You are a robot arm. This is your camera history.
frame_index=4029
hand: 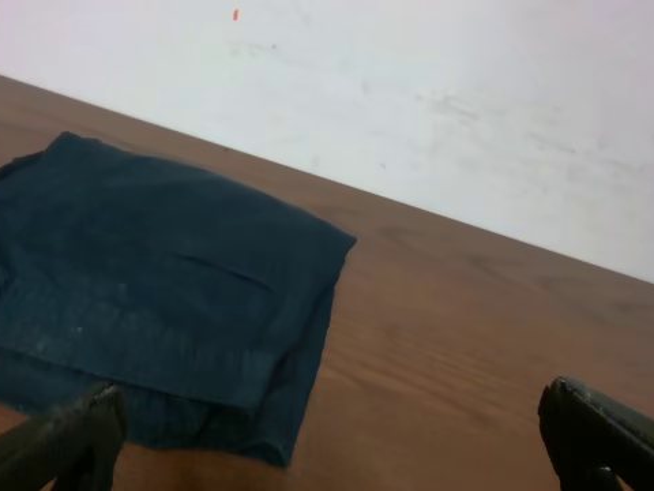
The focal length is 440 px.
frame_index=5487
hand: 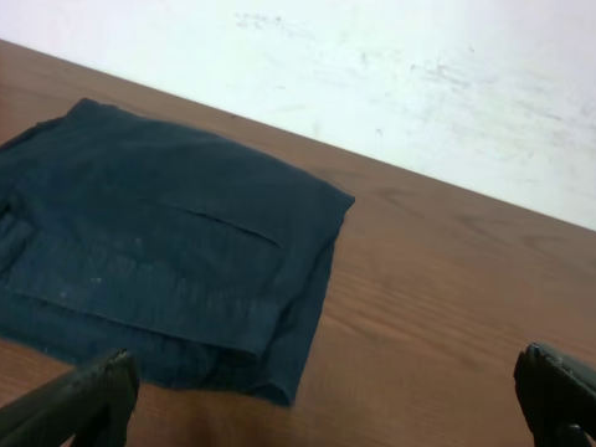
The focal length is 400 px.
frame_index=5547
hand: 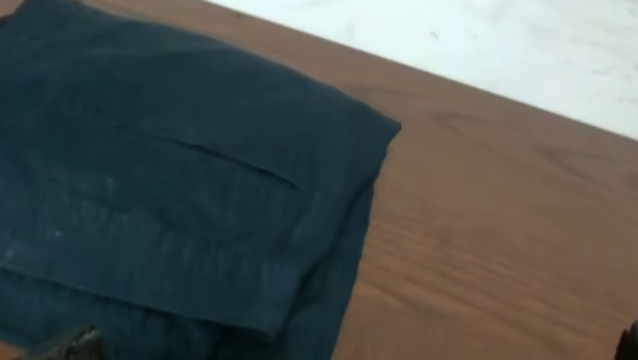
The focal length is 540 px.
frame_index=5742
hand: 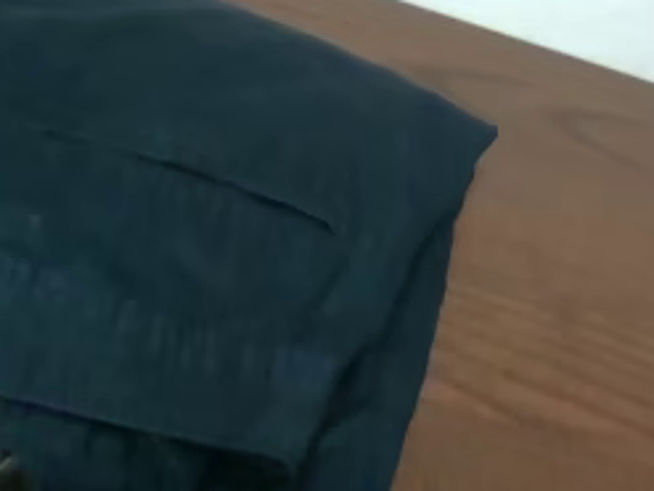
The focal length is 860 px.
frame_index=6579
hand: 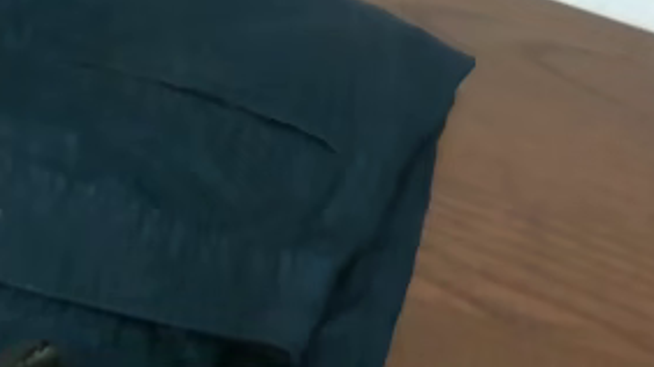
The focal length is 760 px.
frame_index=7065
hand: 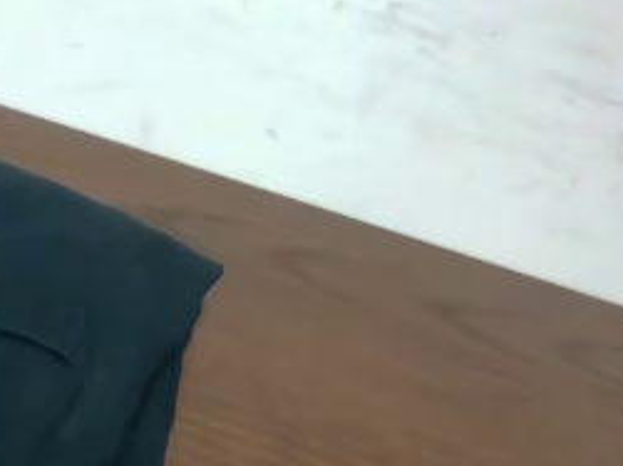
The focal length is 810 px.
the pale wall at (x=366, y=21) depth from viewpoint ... 55.6 centimetres.
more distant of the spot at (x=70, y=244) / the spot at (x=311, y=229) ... The spot at (x=311, y=229).
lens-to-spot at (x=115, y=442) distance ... 28.9 centimetres.
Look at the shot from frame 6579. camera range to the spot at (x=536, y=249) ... 35.0 centimetres.
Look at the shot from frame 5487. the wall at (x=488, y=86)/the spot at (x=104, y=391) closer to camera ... The spot at (x=104, y=391).
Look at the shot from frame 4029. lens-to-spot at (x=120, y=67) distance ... 54.9 centimetres.
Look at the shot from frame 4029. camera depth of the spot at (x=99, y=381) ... 23.8 centimetres.
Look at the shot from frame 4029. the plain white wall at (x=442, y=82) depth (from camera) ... 51.6 centimetres.
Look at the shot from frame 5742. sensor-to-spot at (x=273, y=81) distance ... 36.4 centimetres.
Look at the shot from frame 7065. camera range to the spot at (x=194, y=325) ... 41.4 centimetres.
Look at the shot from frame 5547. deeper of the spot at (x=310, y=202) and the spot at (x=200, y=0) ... The spot at (x=200, y=0).
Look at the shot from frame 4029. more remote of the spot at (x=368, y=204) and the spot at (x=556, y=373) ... The spot at (x=368, y=204).
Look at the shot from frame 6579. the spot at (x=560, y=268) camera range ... 34.4 centimetres.
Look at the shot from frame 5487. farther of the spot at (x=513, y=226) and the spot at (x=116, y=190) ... The spot at (x=513, y=226).
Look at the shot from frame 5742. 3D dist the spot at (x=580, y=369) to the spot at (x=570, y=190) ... 13.1 centimetres.
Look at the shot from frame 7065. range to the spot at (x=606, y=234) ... 63.3 centimetres.
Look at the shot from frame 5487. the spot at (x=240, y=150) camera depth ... 40.2 centimetres.
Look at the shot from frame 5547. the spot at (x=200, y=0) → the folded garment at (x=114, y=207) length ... 37.5 centimetres.
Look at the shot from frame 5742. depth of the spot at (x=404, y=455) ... 29.4 centimetres.
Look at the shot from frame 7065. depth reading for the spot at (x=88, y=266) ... 34.6 centimetres.
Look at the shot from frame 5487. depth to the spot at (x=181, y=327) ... 24.4 centimetres.
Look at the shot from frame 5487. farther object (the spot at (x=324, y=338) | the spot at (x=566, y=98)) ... The spot at (x=566, y=98).
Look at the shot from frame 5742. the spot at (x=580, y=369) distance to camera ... 34.0 centimetres.
